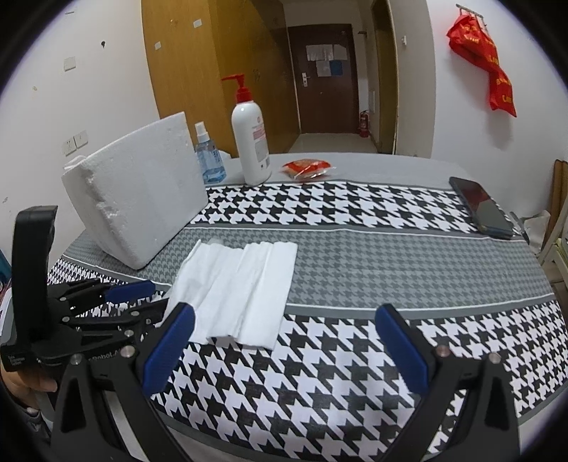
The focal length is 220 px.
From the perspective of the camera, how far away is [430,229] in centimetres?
23.1

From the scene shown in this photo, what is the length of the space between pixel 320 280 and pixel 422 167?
364 mm

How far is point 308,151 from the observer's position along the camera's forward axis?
2733 mm

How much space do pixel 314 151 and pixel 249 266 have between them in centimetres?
280.9

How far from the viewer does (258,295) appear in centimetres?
18.5

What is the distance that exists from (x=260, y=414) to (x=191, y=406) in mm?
55

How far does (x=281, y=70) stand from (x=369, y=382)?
126.28 inches

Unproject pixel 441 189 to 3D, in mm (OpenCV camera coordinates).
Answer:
(273, -91, 300)

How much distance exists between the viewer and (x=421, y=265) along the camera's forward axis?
0.634 feet

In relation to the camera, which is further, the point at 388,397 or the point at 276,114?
the point at 276,114

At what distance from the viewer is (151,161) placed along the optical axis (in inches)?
8.81

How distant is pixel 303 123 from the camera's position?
11.116ft

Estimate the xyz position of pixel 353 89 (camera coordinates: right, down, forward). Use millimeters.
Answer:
(1131, -2488, 2782)

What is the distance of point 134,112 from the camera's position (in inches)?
40.31

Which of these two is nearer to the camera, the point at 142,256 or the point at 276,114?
the point at 142,256

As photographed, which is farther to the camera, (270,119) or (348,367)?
(270,119)

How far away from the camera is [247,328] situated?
6.26 inches
